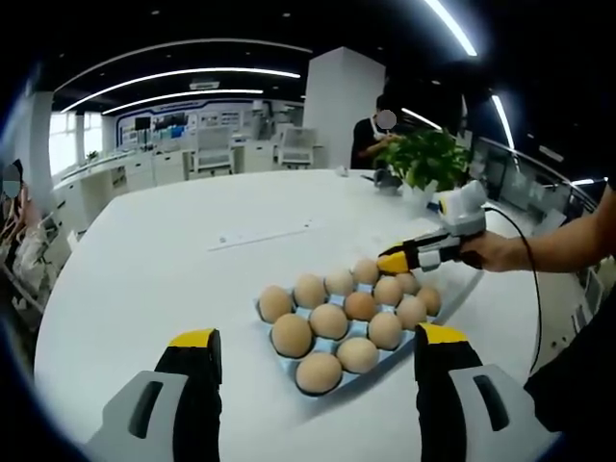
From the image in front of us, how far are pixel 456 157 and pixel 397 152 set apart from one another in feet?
0.775

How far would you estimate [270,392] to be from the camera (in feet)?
0.545

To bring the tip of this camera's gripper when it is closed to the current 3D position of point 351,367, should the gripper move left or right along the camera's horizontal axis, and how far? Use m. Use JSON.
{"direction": "right", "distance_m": 0.038}

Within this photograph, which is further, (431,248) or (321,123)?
(321,123)

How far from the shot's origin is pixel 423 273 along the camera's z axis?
37.5cm

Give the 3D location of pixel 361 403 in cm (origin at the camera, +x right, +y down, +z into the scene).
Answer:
(5.0, 18.1, 16.0)

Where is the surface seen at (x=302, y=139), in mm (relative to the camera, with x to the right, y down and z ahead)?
(-172, -1357, 2688)

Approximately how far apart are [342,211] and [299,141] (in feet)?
7.978

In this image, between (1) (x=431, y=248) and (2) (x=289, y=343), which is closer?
(2) (x=289, y=343)

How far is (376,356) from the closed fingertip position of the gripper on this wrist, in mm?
111

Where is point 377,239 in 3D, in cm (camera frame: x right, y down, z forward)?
(15.3, 1.1, 48.2)

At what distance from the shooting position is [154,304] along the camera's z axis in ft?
0.752

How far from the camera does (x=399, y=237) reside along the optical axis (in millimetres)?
503

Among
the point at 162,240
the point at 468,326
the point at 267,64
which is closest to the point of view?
the point at 468,326

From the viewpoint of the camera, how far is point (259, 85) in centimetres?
493.1

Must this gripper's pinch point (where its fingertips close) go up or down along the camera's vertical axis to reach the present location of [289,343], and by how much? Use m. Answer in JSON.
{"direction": "down", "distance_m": 0.057}

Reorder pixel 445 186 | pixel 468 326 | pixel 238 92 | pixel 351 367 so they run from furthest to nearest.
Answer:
1. pixel 238 92
2. pixel 445 186
3. pixel 468 326
4. pixel 351 367

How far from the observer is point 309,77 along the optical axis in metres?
3.050

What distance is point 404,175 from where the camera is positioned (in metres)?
0.731

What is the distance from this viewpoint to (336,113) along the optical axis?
2.775 meters

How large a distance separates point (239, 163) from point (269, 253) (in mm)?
2375

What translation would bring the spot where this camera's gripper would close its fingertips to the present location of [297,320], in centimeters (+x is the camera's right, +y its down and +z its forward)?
(-1.5, 3.8, 7.5)

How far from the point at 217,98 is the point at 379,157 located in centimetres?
689.2

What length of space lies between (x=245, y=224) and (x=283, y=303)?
0.981 feet

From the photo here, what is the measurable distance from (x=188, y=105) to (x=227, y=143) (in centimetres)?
505.2

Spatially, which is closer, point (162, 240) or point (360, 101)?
point (162, 240)

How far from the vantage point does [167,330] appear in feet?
0.658
